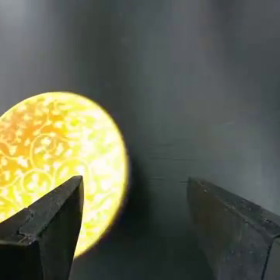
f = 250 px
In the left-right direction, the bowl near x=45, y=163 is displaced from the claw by 7.0 cm left.
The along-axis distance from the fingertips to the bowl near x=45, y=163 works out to 10.5 cm.
